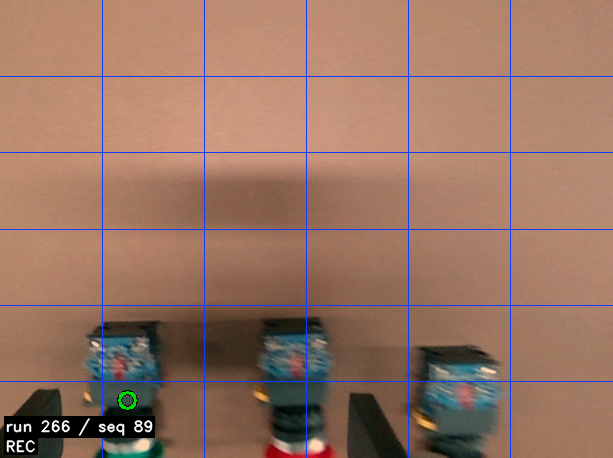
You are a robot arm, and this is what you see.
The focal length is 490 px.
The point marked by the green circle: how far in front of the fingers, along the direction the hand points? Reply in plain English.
Approximately 9.0 cm.

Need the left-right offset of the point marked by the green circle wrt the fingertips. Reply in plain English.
From here, 4.9 cm left.

